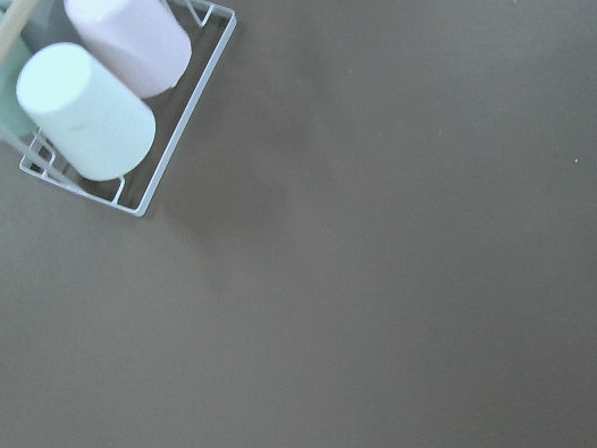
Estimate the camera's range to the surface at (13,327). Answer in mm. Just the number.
478
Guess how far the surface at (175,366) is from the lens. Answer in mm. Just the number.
457
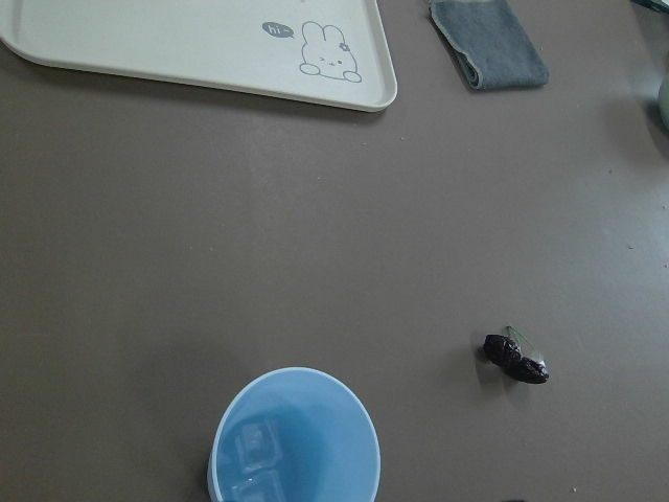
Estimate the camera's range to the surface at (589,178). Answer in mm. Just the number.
526
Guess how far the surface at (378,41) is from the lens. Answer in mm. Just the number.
464
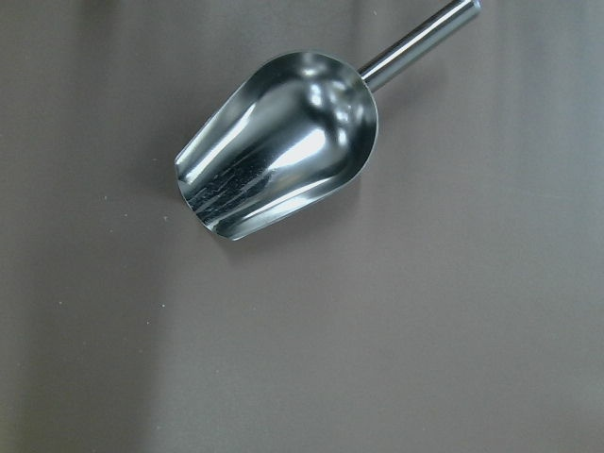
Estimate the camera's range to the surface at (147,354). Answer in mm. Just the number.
313
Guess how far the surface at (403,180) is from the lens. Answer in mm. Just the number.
339
